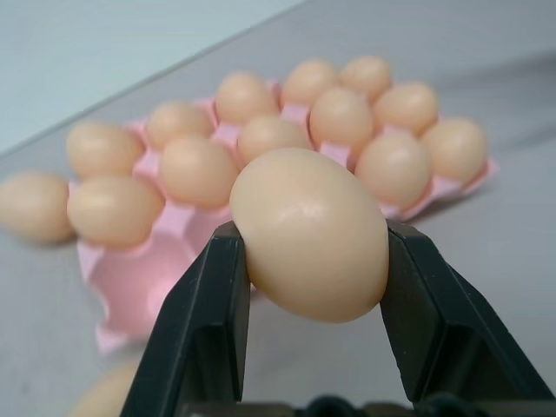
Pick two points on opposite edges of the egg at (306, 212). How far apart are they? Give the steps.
Actual size: about 5.0 cm
Endpoints: (289, 148), (337, 321)
Size in the image = sqrt((337 - 289)^2 + (321 - 148)^2) = 180 px
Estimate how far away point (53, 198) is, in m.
0.180
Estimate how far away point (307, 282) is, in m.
0.082
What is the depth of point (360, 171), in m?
0.183
